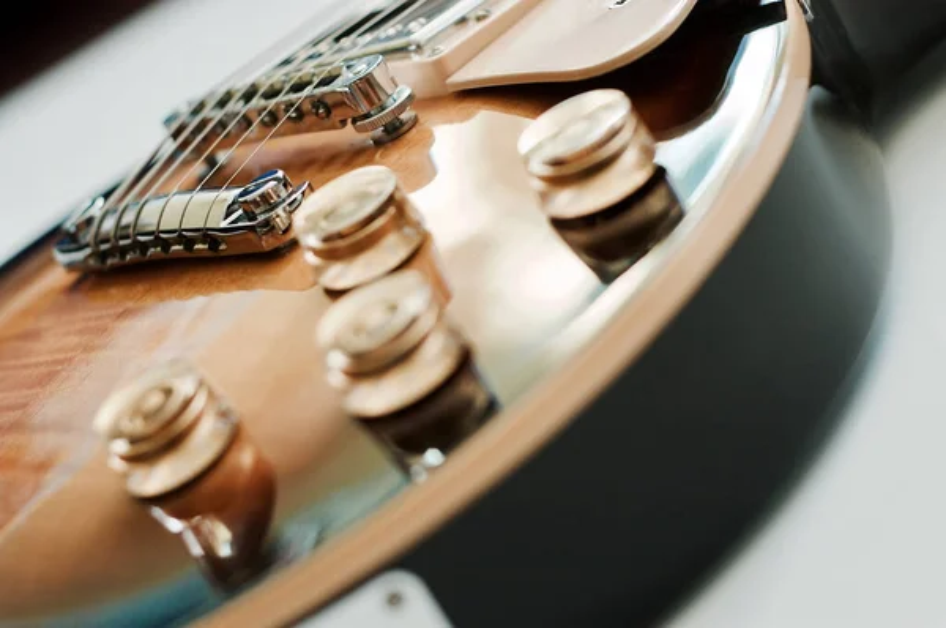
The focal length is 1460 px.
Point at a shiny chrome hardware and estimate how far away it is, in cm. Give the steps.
Pixel: (183, 224)
Edge pixels: (54, 250), (300, 202)
Size in the image = sqrt((300 - 54)**2 + (250 - 202)**2) = 251 px
Physical size ~ 8.5 cm
Distance = focal length * physical size / size in the image = 1460 * 8.5 / 251 = 49.4 cm
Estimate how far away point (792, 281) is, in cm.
39.5
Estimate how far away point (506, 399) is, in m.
0.36
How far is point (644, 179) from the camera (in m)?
0.40
